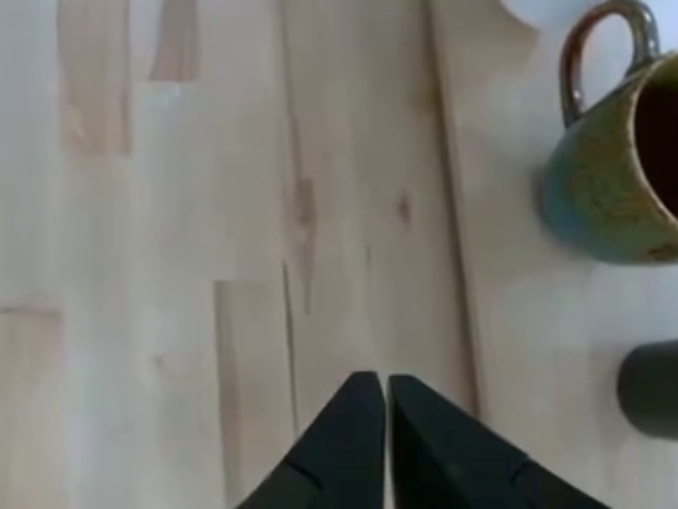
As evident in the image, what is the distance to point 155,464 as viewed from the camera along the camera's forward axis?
38.9cm

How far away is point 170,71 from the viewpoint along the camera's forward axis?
0.436 meters

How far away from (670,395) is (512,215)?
0.455ft

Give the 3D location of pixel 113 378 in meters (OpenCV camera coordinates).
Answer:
(-0.132, 0.073, 0.392)

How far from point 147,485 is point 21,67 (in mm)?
261

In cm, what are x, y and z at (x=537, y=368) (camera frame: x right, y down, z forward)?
(12.1, 7.0, 41.3)

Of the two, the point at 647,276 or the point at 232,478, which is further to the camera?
the point at 647,276

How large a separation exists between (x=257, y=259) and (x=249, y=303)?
0.028 metres

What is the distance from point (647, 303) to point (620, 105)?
15.9cm

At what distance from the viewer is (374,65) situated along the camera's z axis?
471mm

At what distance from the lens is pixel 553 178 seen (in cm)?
40.1

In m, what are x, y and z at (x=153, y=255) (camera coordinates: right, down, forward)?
(-0.112, 0.001, 0.411)

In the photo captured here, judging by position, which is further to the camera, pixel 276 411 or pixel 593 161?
pixel 276 411

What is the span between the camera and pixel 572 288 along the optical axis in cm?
42.8

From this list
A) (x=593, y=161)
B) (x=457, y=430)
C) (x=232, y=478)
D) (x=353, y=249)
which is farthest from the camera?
(x=353, y=249)

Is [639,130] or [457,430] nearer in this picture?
[457,430]

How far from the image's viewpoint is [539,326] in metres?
0.419

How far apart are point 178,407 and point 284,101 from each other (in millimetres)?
207

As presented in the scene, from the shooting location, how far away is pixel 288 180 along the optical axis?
441 mm

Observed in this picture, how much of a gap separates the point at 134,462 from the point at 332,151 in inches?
9.02

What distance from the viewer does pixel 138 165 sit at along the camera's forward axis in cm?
42.0

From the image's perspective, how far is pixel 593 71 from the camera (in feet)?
1.513

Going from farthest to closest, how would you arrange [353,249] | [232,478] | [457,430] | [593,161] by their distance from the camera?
[353,249], [232,478], [593,161], [457,430]
